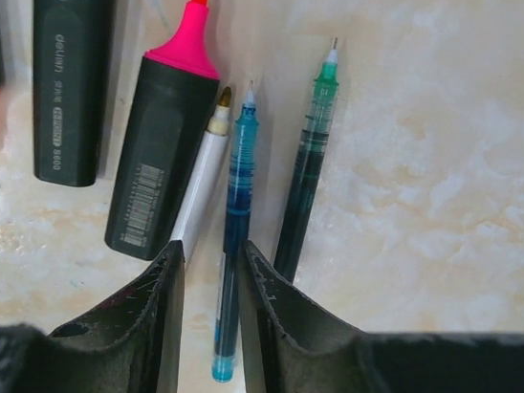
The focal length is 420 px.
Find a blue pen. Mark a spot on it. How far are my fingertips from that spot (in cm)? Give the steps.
Where the fingertips would meet: at (212, 247), depth ≈ 14.9 cm
Blue pen: at (241, 170), depth ≈ 15.1 cm
Ahead = object depth - fingertip depth = 15.1 - 14.9 = 0.2 cm
Right of the fingertips ≈ 1.1 cm
Down from the fingertips ≈ -2.8 cm
Distance = sqrt(ahead^2 + right^2 + down^2) = sqrt(0.2^2 + 1.1^2 + (-2.8)^2) = 3.0 cm
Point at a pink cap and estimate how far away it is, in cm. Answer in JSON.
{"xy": [182, 54], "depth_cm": 13.6}
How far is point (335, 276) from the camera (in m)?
0.168
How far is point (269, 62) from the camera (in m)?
0.147
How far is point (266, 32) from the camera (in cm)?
14.5
